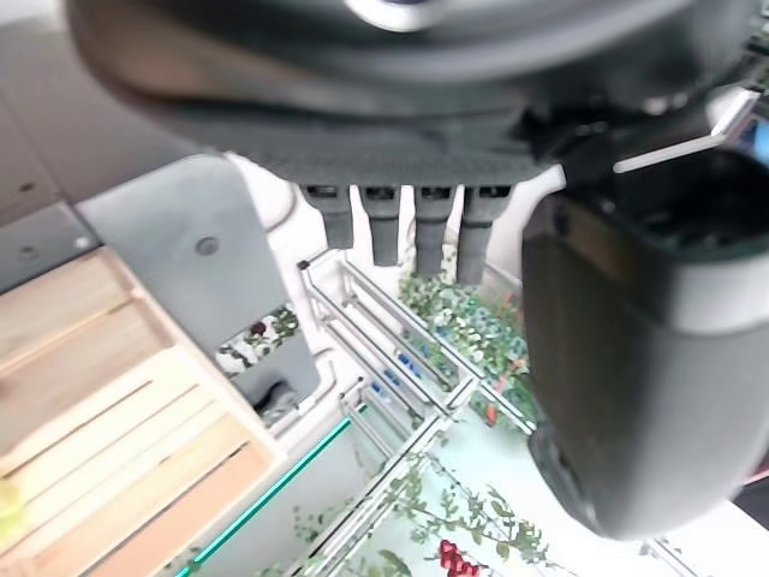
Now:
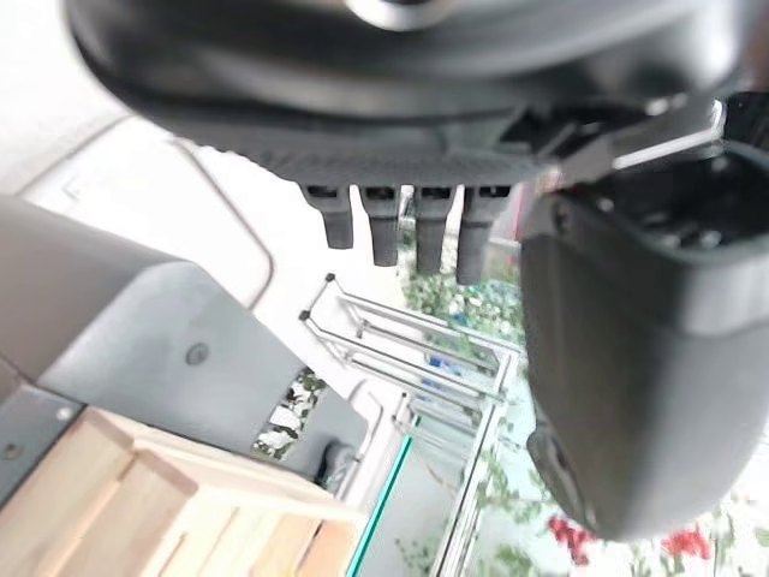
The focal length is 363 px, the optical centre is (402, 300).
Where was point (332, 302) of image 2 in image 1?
[332, 264]
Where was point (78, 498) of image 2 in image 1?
[68, 313]
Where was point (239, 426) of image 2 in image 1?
[211, 329]
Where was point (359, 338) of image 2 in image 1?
[344, 307]
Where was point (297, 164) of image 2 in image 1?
on the gripper
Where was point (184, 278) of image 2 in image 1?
[226, 177]
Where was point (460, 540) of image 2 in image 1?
[356, 523]
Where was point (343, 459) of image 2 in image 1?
[285, 400]
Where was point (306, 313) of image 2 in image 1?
[306, 264]
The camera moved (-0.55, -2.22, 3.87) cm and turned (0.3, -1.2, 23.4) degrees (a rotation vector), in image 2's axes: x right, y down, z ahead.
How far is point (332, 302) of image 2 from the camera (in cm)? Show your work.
Same point in image 1: (332, 264)
Lens distortion: small
Without the rotation = (332, 264) rotated by (-0.3, 1.2, -23.4) degrees = (332, 295)
Disparity in y = 295 - 302 = -7 px, too small to triangulate
Depth ≈ 121.9 cm
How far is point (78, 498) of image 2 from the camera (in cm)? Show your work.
Same point in image 1: (68, 313)
Lens distortion: small
Without the rotation = (68, 313) rotated by (-0.3, 1.2, -23.4) degrees = (113, 442)
Disparity in y = 442 - 498 = -56 px
Pixels from centre = 442 - 300 = 142 px
Depth = (focal length * move down - pixels from centre * move ahead) / disparity = (363 * (-2.22) - 142 * 3.87) / (-56) = (-805.86 - 549.54) / (-56) = -1355.4 / (-56) = 24.2 cm
